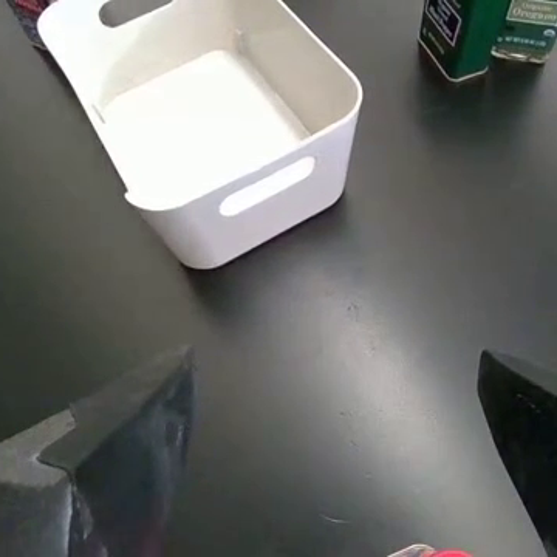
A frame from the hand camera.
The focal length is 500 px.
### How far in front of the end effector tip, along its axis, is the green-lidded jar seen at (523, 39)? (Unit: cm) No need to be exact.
Around 30 cm.

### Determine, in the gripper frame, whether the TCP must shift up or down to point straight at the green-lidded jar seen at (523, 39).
Up.

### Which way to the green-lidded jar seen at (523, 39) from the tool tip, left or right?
Right.

